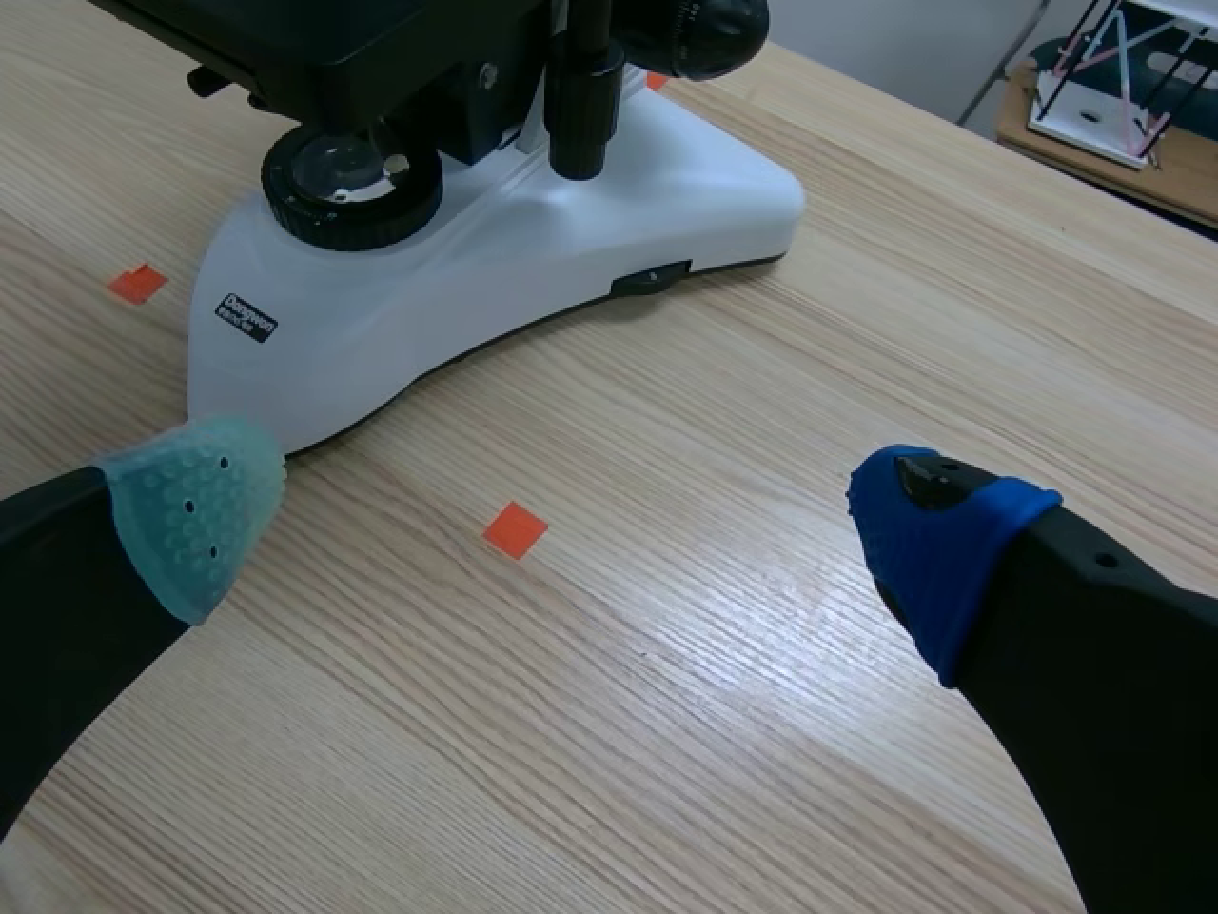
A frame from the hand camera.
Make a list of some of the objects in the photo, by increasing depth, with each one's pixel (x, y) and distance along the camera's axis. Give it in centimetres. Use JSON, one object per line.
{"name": "white and black microscope", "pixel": [455, 178], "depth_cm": 29.1}
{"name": "orange tape square", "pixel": [514, 530], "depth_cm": 30.2}
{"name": "orange tape square", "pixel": [137, 286], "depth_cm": 34.0}
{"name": "white metal stand", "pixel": [1123, 132], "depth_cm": 107.3}

